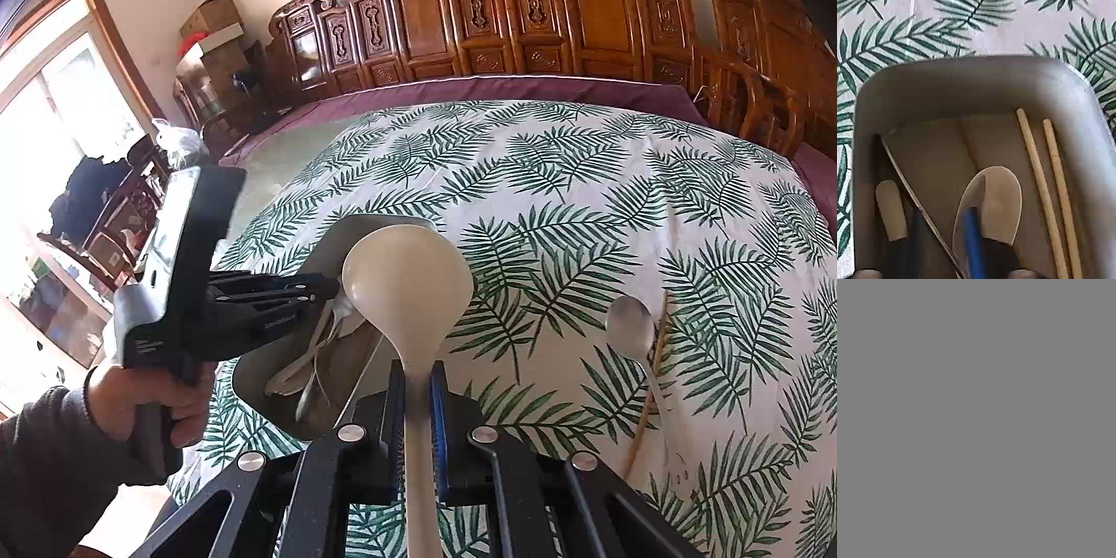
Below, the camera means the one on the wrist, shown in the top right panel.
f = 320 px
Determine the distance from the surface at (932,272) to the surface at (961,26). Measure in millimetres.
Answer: 196
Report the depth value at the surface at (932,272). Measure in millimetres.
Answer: 153
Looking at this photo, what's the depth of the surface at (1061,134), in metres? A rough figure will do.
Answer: 0.20
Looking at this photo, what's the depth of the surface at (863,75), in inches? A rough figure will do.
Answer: 9
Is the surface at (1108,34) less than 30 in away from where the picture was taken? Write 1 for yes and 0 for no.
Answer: 1
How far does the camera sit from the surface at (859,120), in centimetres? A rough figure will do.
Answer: 14
